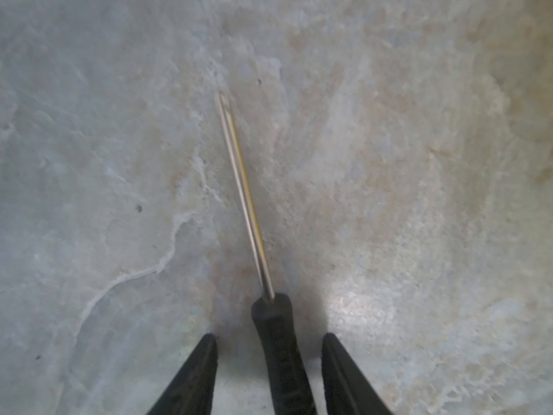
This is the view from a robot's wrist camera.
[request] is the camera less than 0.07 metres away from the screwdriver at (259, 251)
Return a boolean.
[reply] False
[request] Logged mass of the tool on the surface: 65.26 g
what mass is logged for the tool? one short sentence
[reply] The tool's logged mass is 65.26 g.
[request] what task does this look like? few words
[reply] picking up a screwdriver
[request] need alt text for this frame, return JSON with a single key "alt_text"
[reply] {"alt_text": "Black-handled screwdriver lying on a mottled grey stone-like surface, with dark gripper fingers at the bottom edge"}
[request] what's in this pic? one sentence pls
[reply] A screwdriver with a black handle and a thin metal shaft lies on a mottled grey and tan surface, with two dark gripper fingertips on either side of its handle.
